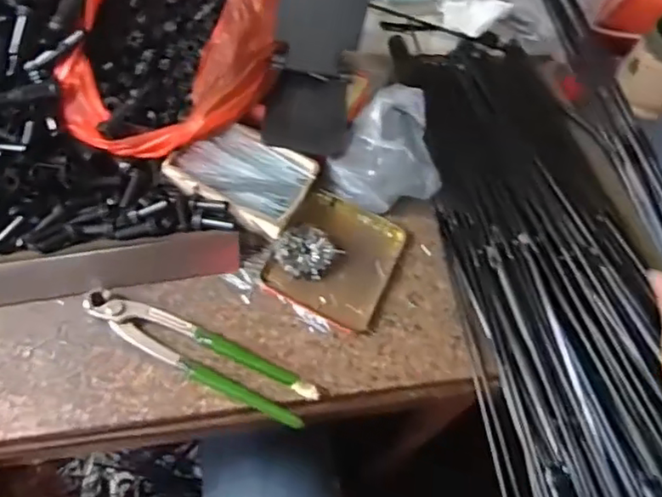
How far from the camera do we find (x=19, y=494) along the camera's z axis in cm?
102.3

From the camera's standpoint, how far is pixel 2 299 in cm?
48.5

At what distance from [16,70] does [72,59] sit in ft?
0.175

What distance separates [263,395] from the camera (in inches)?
20.12

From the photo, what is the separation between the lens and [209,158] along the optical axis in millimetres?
570

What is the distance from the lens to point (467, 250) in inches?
23.03

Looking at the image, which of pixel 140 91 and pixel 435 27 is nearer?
pixel 140 91

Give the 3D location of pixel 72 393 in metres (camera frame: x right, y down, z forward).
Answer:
(-0.204, 0.112, 0.463)

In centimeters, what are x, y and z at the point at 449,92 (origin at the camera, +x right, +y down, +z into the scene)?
(11.5, -16.2, 63.6)

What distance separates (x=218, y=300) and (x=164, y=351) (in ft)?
0.215

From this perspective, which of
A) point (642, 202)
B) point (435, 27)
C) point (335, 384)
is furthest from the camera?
point (435, 27)

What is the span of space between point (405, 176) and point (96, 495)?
0.872 m

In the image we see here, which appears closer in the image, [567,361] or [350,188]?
[567,361]

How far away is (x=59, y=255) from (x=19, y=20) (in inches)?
8.92

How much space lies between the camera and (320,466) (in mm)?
642

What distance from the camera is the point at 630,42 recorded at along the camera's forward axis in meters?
0.790

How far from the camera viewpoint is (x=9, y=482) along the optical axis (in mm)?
1009

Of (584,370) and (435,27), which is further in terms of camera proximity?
(435,27)

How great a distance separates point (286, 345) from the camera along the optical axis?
522mm

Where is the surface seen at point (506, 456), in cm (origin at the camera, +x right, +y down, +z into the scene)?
(12.8, 15.6, 52.7)

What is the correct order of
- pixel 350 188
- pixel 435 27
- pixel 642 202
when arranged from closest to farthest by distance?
pixel 642 202 < pixel 350 188 < pixel 435 27

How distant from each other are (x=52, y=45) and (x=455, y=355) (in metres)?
0.458

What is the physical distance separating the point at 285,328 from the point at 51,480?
77.9 centimetres
